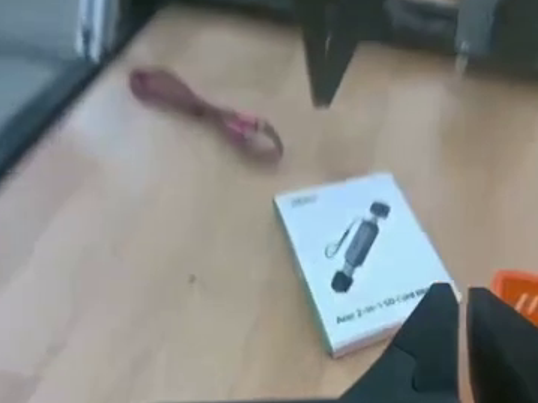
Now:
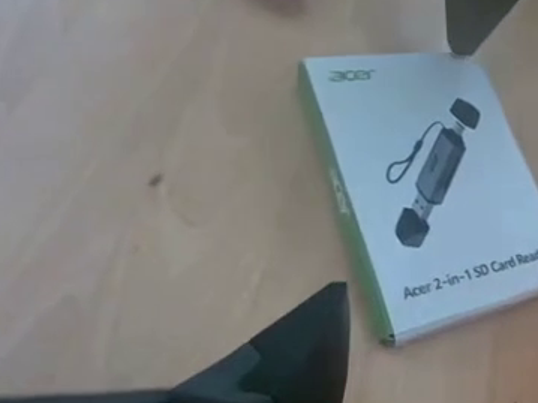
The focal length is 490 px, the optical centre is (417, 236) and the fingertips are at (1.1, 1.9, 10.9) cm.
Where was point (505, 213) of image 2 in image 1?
[407, 265]
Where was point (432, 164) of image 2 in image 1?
[355, 242]
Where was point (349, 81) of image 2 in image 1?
[303, 204]
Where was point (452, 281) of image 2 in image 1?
[369, 310]
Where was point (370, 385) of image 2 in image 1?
[324, 385]
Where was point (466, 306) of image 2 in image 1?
[379, 324]
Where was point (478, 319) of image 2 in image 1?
[389, 332]
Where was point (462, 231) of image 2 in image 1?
[376, 279]
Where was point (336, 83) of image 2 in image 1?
[295, 207]
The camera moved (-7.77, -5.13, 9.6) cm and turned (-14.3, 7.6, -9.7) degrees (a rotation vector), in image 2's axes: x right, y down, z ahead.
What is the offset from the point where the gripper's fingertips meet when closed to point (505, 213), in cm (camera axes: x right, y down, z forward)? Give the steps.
In image 1: (407, 265)
Lens distortion: small
Without the rotation = (407, 265) rotated by (14.3, -7.6, 9.7) degrees = (346, 134)
Disparity in x = 346 − 505 = -159 px
Pixels from centre = 346 − 417 = -71 px
Depth = (focal length × move right − pixels from centre × move ahead) ÷ disparity = (490 × (-7.77) − (-71) × 9.6) ÷ (-159) = (-3807.3 − (-681.6)) ÷ (-159) = -3125.7 ÷ (-159) = 19.7 cm
Right of the camera = (x − centre x) × depth ÷ focal length = (505 − 417) × 19.7 ÷ 490 = 3.5 cm
Down from the camera = (y − centre y) × depth ÷ focal length = (213 − 236) × 19.7 ÷ 490 = -0.9 cm
Offset = (right, down, depth) − fingertips = (3.5, -0.9, 19.7) − (1.1, 1.9, 10.9) = (2.4, -2.8, 8.8) cm
Would the fingertips close on that exact spot? no
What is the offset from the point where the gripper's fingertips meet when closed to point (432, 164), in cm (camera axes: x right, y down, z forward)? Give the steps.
In image 1: (355, 242)
Lens distortion: small
Without the rotation = (355, 242) rotated by (14.3, -7.6, 9.7) degrees = (295, 99)
Disparity in x = 295 − 432 = -137 px
Pixels from centre = 295 − 417 = -122 px
Depth = (focal length × move right − pixels from centre × move ahead) ÷ disparity = (490 × (-7.77) − (-122) × 9.6) ÷ (-137) = (-3807.3 − (-1171.2)) ÷ (-137) = -2636.1 ÷ (-137) = 19.2 cm
Right of the camera = (x − centre x) × depth ÷ focal length = (432 − 417) × 19.2 ÷ 490 = 0.6 cm
Down from the camera = (y − centre y) × depth ÷ focal length = (164 − 236) × 19.2 ÷ 490 = -2.8 cm
Offset = (right, down, depth) − fingertips = (0.6, -2.8, 19.2) − (1.1, 1.9, 10.9) = (-0.5, -4.7, 8.3) cm
Would the fingertips close on that exact spot? no
